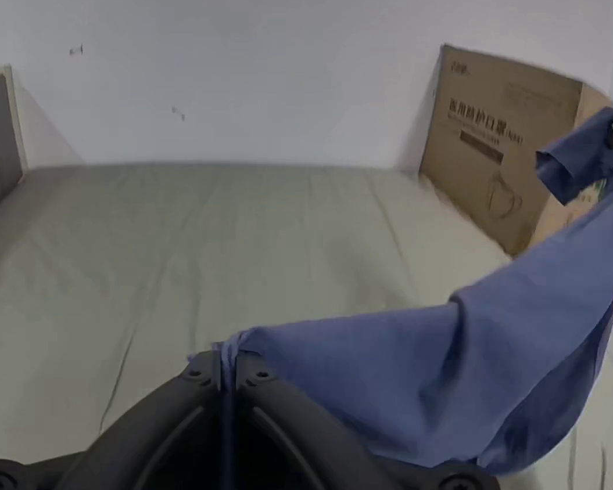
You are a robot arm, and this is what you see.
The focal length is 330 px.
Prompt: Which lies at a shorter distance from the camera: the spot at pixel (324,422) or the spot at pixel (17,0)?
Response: The spot at pixel (324,422).

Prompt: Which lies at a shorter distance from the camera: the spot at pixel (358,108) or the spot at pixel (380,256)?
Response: The spot at pixel (380,256).

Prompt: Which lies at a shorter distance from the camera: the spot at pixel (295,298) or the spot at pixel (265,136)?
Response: The spot at pixel (295,298).

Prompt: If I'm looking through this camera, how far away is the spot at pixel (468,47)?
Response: 104.7 cm.

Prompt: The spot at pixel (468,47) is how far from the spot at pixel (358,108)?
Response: 54.1 cm.

